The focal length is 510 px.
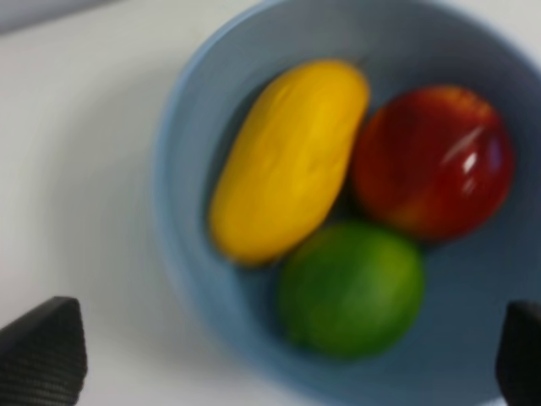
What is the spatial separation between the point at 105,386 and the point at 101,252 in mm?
66

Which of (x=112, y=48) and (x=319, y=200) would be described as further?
(x=112, y=48)

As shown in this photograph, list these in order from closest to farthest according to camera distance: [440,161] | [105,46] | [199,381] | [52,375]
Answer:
1. [52,375]
2. [440,161]
3. [199,381]
4. [105,46]

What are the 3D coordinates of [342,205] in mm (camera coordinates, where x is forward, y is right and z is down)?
(279, 37, -1)

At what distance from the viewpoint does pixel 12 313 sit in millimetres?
254

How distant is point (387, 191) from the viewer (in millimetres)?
238

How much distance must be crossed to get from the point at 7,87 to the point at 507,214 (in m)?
0.275

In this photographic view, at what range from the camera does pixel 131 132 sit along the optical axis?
29.5cm

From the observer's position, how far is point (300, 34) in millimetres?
246

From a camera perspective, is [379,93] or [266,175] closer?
[266,175]

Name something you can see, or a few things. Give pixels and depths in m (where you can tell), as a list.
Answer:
- mango [287,161]: 0.230 m
- red fruit [433,161]: 0.225 m
- bowl [190,280]

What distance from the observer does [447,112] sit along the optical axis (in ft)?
0.753

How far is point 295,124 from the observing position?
0.766 ft

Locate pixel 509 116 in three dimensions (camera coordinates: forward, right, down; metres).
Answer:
(0.246, 0.111, -0.043)

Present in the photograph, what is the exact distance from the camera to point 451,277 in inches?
10.00

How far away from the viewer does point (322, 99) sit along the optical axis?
0.238 meters

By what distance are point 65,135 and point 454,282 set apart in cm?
22.1

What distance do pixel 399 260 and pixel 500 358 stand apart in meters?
0.103
